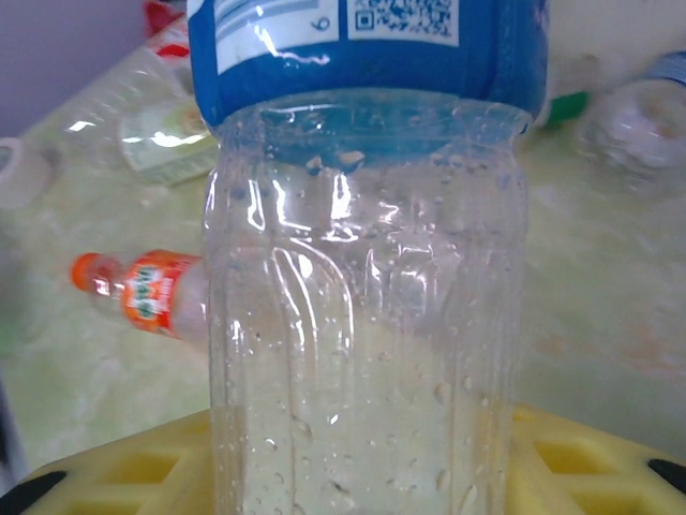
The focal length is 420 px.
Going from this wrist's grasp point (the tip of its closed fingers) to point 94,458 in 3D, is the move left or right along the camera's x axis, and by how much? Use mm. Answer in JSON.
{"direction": "left", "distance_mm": 43}

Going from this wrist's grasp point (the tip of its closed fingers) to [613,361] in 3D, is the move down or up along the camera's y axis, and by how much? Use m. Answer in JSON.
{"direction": "down", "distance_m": 0.022}

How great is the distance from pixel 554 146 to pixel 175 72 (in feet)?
1.062

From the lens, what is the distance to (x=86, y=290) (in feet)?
0.947

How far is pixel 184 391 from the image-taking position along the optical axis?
0.287m

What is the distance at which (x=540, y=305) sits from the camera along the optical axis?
257mm

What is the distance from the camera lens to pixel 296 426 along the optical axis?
0.225ft

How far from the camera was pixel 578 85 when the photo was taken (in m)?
0.281

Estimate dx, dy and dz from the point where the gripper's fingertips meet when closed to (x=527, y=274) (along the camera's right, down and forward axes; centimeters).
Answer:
(11.5, -2.6, 17.4)

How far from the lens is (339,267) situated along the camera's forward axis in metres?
0.071

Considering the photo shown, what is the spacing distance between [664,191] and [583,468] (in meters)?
0.273

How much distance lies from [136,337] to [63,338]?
7.0 cm

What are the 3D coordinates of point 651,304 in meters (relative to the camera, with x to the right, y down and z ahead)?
(0.179, 0.027, 0.242)

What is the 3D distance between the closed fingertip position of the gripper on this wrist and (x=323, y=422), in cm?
2.7

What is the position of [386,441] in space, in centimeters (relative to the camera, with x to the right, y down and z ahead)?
(0.7, 3.0, 6.8)

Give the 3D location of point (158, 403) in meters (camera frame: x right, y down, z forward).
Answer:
(-0.130, 0.101, 0.287)

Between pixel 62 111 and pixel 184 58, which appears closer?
pixel 184 58

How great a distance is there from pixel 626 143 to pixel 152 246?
0.360m

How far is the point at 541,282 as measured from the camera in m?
0.263

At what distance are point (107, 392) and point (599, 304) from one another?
1.105 feet

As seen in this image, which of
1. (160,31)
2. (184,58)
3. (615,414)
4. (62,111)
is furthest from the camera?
(160,31)

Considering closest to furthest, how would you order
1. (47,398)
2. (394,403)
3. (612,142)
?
(394,403) < (612,142) < (47,398)

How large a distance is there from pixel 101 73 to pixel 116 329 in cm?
41.1

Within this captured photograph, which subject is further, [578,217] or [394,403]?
[578,217]

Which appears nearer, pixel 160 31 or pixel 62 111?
pixel 62 111

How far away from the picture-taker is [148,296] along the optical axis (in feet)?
0.847

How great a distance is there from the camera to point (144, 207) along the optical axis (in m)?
0.376
